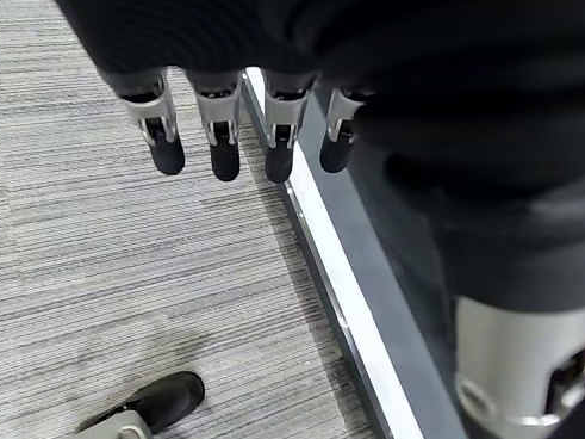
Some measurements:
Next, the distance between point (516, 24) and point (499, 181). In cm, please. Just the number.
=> 2.4
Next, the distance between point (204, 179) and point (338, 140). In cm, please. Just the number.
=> 55.6
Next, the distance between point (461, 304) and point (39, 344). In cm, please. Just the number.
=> 62.2
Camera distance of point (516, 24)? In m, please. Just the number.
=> 0.051
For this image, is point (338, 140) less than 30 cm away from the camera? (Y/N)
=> Y
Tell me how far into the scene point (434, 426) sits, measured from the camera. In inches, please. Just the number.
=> 19.1
